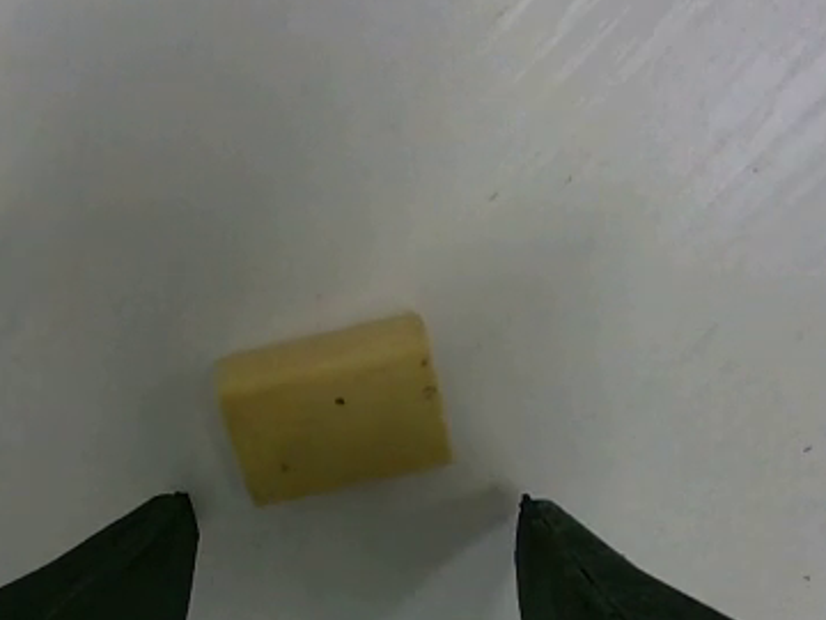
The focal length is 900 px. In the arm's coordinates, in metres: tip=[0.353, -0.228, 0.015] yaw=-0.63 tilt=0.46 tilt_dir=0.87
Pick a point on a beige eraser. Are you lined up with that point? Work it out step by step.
Beige eraser: at (329, 409)
Where the gripper would land: (346, 504)
Offset right in the picture ≈ -0.002 m
Offset up in the picture ≈ 0.023 m
Picture right, in the arm's axes = (cos(yaw), sin(yaw)) = (cos(-0.63), sin(-0.63)) = (0.808, -0.589)
Picture up, in the arm's axes = (-sin(yaw), cos(yaw)) = (0.589, 0.808)
Move = offset right × picture right + offset up × picture up = -0.002 × (0.808, -0.589) + 0.023 × (0.589, 0.808) = (0.012, 0.020) m
Goal = tip + move = (0.353, -0.228) + (0.012, 0.020) = (0.365, -0.208) m
Length of the move = √(0.012² + 0.020²) = 0.023 m
Lined up (within 0.02 m)? 0.023 ≥ 0.02, so no
